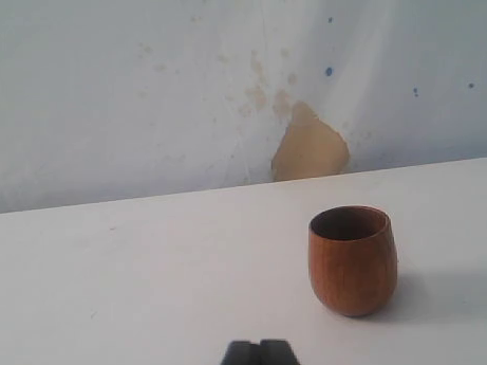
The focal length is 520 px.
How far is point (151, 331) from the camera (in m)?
0.461
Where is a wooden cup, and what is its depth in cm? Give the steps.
Pixel: (351, 245)
Opposite edges: (352, 206), (352, 315)
Size in the image = 315 − 206 = 109 px
Actual size ≈ 9.3 cm
Distance from the camera = focal length × actual size ÷ size in the image = 520 × 9.3 ÷ 109 = 44.4 cm
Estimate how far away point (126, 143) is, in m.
0.744
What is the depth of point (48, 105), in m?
0.722
